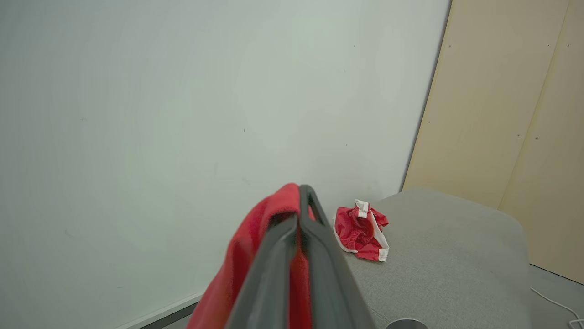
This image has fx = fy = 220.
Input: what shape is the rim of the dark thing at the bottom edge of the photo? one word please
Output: round
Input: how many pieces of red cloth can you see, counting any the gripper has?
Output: there are two pieces of red cloth.
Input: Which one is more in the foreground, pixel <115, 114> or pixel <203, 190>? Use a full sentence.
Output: Depth-wise, of pixel <115, 114> and pixel <203, 190>, the nearer is pixel <115, 114>.
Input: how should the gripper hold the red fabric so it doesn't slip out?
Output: pinch it firmly between the fingers
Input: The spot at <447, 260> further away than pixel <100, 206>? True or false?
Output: True
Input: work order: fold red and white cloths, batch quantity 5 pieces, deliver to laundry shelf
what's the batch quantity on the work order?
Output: 5 pieces
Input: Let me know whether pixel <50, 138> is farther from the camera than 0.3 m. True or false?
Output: True
